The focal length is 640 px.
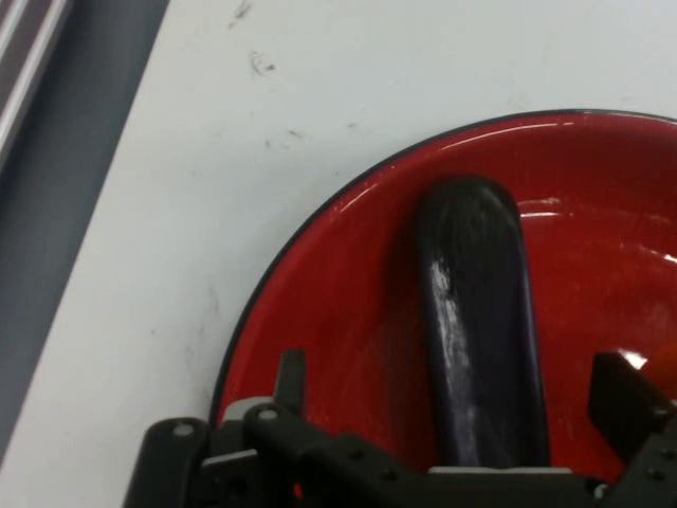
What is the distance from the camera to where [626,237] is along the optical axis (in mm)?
242

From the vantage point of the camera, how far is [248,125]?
29.5cm

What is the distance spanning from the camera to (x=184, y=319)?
0.848ft

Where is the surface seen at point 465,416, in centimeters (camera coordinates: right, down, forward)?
(3.9, 5.0, 19.7)

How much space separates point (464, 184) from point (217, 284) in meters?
0.108

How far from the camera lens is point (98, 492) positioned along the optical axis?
234mm

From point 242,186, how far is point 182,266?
0.143 ft

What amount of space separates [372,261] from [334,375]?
44 mm

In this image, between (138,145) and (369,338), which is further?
(138,145)

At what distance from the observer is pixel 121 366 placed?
253mm

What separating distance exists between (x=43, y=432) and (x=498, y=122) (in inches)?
8.16

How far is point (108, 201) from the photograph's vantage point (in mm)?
287

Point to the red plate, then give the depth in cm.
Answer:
(327, 316), 23.5 cm

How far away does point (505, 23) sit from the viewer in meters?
0.299

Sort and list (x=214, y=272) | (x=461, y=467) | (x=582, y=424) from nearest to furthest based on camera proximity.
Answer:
(x=461, y=467), (x=582, y=424), (x=214, y=272)

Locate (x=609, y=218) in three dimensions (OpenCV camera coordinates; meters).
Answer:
(0.102, -0.013, 0.243)

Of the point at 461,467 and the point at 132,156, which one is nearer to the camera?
the point at 461,467

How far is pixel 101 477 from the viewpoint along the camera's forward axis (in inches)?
9.30
